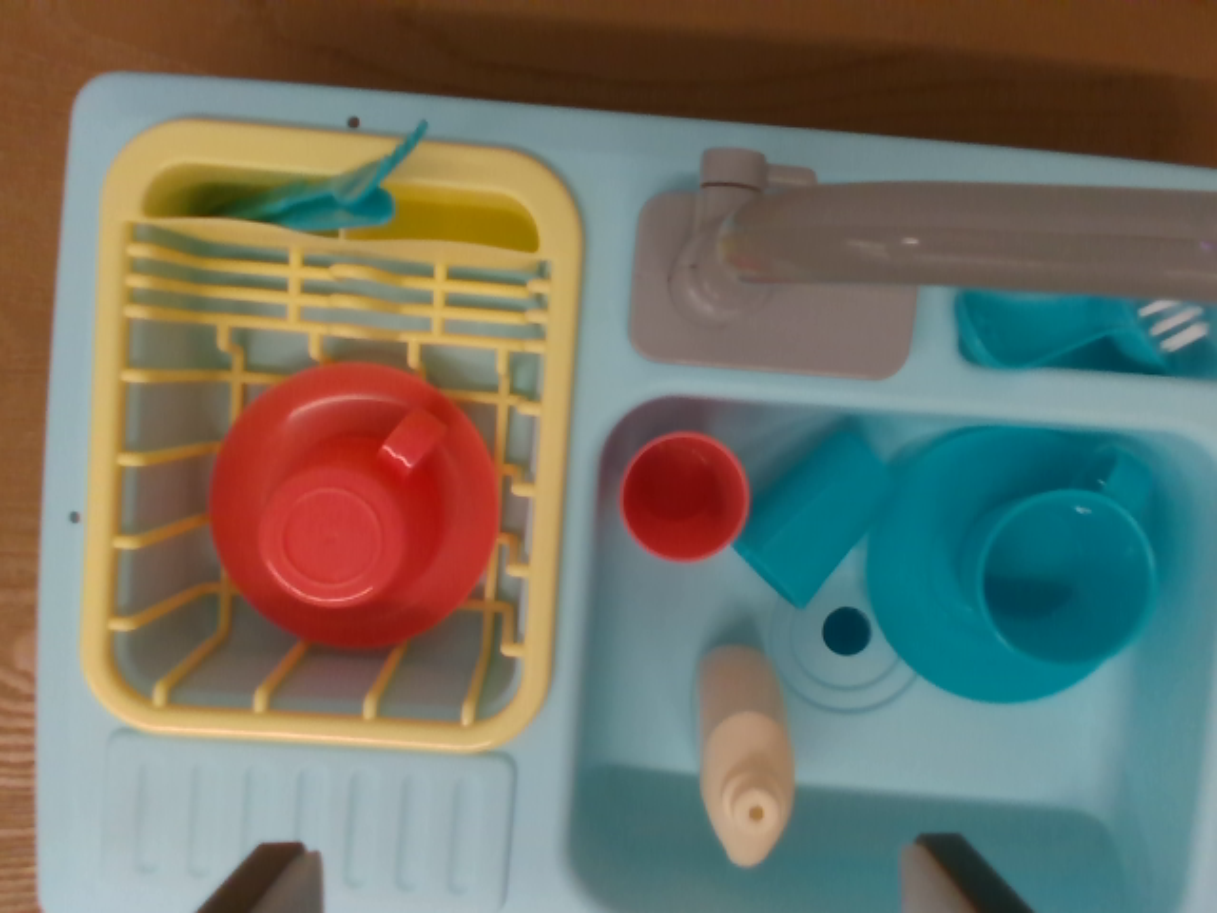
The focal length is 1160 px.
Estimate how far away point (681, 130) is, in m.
0.352
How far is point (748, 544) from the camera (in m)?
0.399
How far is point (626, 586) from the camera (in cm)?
42.4
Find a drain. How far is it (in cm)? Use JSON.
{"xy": [845, 632], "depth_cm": 43.3}
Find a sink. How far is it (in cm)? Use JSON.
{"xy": [628, 799], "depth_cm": 42.5}
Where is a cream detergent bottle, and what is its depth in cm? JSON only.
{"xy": [744, 752], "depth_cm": 34.3}
